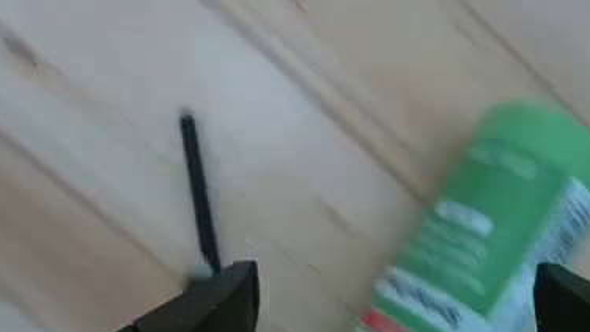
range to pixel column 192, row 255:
18.1 centimeters
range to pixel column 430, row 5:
20.3 centimeters
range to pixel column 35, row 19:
18.6 centimeters
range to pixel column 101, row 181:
18.1 centimeters
